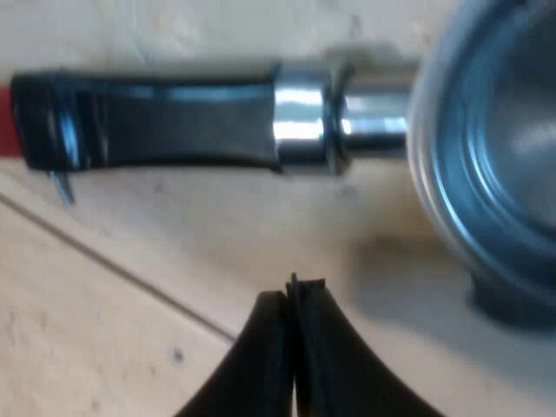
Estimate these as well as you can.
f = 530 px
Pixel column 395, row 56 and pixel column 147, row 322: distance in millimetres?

113

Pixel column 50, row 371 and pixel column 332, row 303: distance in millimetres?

144

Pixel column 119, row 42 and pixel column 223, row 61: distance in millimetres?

31

